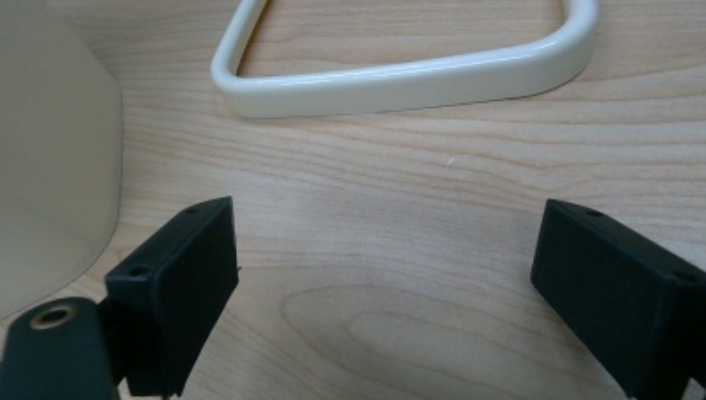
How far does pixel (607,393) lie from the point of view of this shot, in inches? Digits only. 3.5
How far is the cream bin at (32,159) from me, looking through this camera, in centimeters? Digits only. 12.8
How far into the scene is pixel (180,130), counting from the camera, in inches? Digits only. 7.1
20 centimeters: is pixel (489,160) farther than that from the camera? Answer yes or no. no
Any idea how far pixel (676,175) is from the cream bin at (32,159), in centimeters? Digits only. 20.2
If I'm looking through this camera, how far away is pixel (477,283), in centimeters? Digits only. 10.9
